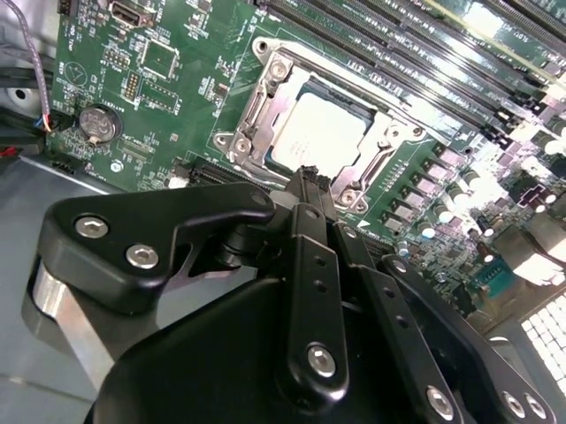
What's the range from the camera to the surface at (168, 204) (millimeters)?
It's about 93 millimeters away.
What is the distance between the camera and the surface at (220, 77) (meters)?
I'd say 0.183 meters.
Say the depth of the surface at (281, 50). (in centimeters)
Around 17.1 centimeters.
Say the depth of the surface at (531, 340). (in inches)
Depth: 8.1 inches.
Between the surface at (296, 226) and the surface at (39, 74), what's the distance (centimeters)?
Roughly 15.4 centimeters in a straight line.
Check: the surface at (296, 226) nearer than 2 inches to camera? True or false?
false
